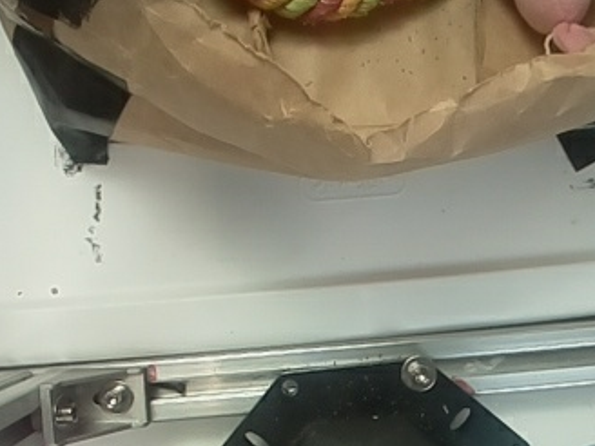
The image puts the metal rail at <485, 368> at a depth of 27.7 cm.
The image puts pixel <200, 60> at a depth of 16.4 cm.
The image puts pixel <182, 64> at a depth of 16.5 cm.
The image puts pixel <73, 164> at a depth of 29.2 cm.
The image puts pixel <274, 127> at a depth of 16.6 cm.
